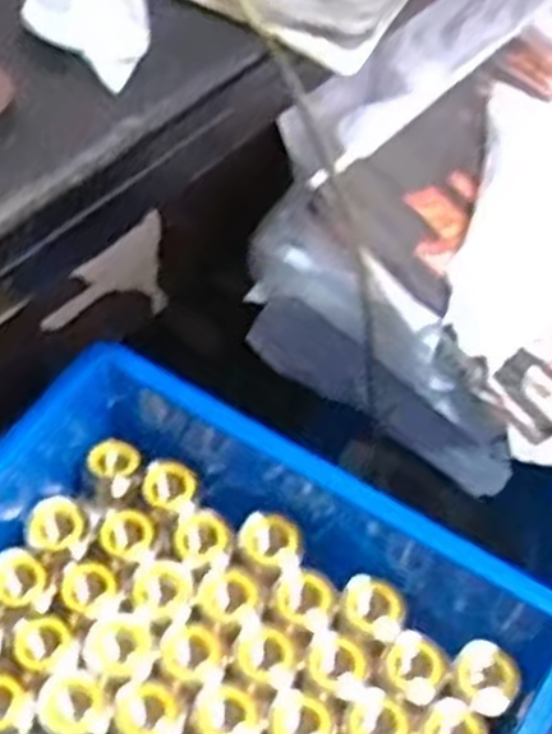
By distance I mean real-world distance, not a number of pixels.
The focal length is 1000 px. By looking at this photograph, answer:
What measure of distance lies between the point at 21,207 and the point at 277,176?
274 mm

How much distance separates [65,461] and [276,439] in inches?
6.21

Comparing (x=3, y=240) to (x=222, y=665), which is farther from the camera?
(x=222, y=665)

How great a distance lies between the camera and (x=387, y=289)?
1.920 feet

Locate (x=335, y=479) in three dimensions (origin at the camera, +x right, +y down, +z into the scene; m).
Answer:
(0.034, 0.065, 0.567)

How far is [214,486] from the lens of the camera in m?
0.663

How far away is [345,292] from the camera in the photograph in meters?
0.604

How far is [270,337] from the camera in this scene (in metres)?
0.672

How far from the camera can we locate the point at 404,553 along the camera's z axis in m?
0.580

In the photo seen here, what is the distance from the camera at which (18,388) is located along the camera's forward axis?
0.631m

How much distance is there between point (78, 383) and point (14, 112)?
0.239 m

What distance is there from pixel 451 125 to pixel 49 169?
35.5 cm

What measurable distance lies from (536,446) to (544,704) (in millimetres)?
157

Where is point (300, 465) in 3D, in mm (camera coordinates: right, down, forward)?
(14, 57, 573)

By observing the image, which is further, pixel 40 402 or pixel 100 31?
pixel 40 402

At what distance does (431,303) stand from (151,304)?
0.671ft

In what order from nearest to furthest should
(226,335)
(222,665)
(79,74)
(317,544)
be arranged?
(79,74)
(222,665)
(317,544)
(226,335)

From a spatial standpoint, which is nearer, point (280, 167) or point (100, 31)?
point (100, 31)

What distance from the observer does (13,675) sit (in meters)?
0.558

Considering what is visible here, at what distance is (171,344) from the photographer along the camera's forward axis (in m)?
0.807

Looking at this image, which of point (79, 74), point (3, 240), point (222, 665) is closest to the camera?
point (3, 240)

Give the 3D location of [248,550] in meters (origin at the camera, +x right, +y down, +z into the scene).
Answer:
(-0.017, 0.114, 0.608)

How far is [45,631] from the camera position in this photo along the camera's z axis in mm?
570
